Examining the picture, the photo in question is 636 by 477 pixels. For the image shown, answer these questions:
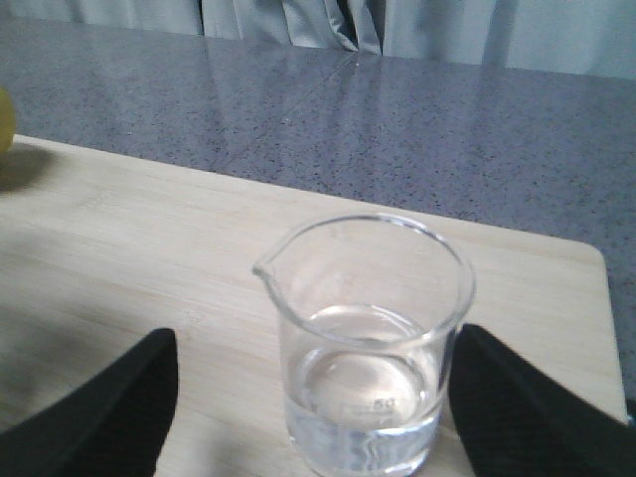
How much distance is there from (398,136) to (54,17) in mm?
583

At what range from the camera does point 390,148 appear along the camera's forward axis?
34.9 cm

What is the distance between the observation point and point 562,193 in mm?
297

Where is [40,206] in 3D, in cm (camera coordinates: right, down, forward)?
(-14.3, -1.1, 24.9)

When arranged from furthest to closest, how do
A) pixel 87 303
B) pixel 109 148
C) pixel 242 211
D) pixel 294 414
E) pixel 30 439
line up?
pixel 109 148
pixel 242 211
pixel 87 303
pixel 294 414
pixel 30 439

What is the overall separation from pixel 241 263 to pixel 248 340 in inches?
1.75

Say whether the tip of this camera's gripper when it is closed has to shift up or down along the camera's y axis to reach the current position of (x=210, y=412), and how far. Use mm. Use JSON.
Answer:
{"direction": "down", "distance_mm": 25}

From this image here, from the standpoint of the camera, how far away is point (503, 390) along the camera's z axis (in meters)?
0.089

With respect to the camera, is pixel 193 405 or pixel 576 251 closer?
pixel 193 405

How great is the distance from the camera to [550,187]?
303 millimetres

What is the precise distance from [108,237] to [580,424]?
0.683 feet

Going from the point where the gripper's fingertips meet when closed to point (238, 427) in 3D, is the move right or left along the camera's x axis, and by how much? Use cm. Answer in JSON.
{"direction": "left", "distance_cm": 2.5}

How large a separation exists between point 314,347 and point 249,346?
5.0 cm

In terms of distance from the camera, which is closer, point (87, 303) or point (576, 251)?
point (87, 303)

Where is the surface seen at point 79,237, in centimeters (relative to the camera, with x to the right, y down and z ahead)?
(-11.3, 0.4, 22.8)

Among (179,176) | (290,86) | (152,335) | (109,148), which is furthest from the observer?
(290,86)

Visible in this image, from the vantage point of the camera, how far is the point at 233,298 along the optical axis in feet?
0.631

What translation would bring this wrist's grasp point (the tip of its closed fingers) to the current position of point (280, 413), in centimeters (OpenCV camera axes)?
(-1.3, 2.5, 3.3)

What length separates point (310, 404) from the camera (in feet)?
0.431

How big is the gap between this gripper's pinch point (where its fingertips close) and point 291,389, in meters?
0.027

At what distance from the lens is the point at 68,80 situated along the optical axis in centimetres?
46.8

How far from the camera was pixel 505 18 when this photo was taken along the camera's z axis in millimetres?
504

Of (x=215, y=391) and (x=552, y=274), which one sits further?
(x=552, y=274)

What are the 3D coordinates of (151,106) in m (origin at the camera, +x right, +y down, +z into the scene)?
(-0.144, -0.102, 0.414)

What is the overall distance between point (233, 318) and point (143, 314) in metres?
0.034

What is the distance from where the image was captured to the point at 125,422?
0.276 ft
